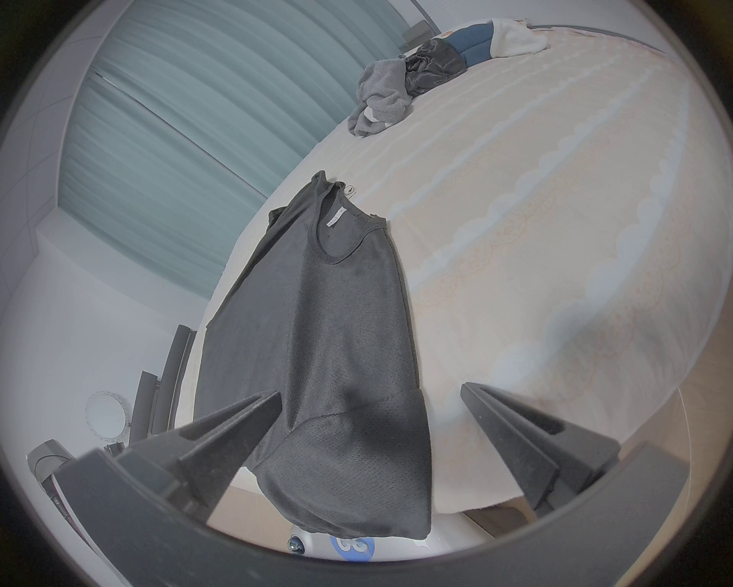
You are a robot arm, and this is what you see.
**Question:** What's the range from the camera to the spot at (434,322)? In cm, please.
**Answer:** 11 centimetres

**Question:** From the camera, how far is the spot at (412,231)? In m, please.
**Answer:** 0.15 metres

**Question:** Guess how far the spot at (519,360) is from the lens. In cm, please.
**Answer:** 7 centimetres

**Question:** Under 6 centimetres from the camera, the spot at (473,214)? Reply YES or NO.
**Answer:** NO

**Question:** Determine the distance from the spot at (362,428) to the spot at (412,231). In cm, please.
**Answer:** 14 centimetres

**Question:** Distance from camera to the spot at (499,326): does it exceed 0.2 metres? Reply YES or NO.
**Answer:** NO

